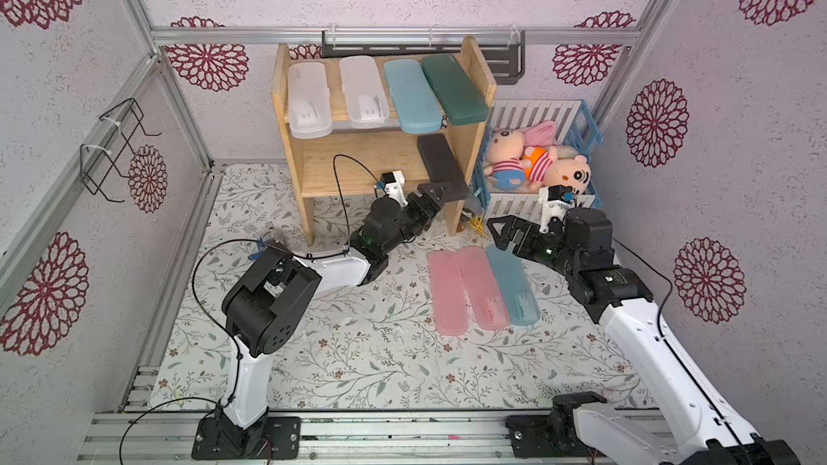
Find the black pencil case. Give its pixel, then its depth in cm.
(448, 181), 83.7 cm
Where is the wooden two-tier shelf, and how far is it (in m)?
(472, 57), 0.773 m
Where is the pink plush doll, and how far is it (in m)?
(508, 163), 1.054 m
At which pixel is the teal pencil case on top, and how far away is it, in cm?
(418, 112), 70.3 cm
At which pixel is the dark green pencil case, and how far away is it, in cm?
(461, 103), 71.3 cm
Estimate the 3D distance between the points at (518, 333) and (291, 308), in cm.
60.6
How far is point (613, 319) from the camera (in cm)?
52.5
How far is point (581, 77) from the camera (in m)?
1.08
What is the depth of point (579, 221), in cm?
59.5
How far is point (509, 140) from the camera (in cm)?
107.7
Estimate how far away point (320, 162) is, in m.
0.95
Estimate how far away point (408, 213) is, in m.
0.80
